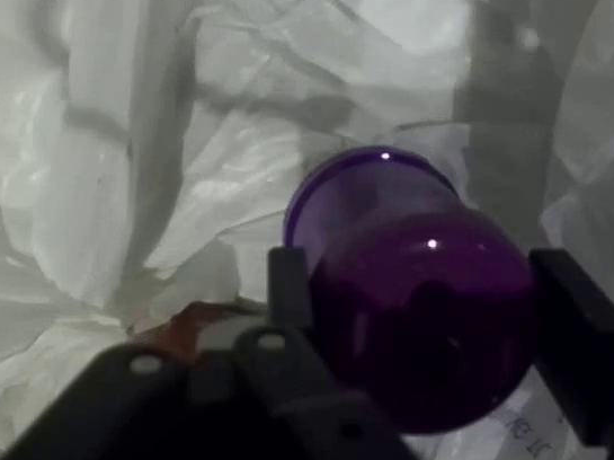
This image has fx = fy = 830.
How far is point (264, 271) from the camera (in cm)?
22.2
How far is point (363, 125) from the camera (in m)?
0.205
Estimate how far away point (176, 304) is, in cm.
22.1
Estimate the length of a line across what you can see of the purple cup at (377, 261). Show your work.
Real span ≈ 6.4 cm
Edges: (301, 185), (510, 394)
Span in pixels = sqrt((510 - 301)^2 + (394 - 185)^2) = 296 px
